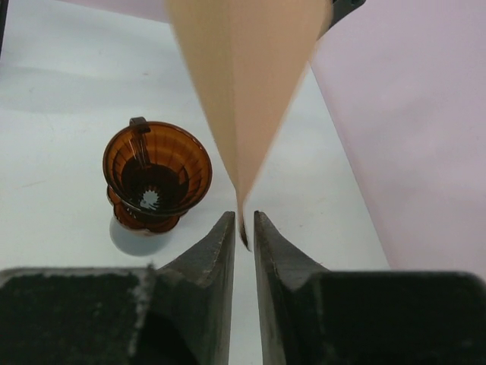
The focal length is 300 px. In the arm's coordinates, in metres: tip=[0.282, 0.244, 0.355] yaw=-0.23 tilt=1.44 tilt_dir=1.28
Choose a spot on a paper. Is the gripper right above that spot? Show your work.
Paper: at (247, 49)
Where the gripper would land: (147, 310)
Error right in the image ≈ -0.021 m (as if seen from straight overhead; perspective puts the point's pixel right of the landing spot)
Error up in the image ≈ 0.058 m
Image right, in the arm's axes = (cos(yaw), sin(yaw)) = (cos(-0.23), sin(-0.23)) = (0.974, -0.228)
Image up, in the arm's axes = (-sin(yaw), cos(yaw)) = (0.228, 0.974)
Move = error right × image right + error up × image up = -0.021 × (0.974, -0.228) + 0.058 × (0.228, 0.974) = (-0.007, 0.061) m
New position = tip + move = (0.282, 0.244) + (-0.007, 0.061) = (0.275, 0.305) m
Length of the move = √((-0.007)² + 0.061²) = 0.061 m
Lined up (within 0.02 m)? 0.061 ≥ 0.02, so no
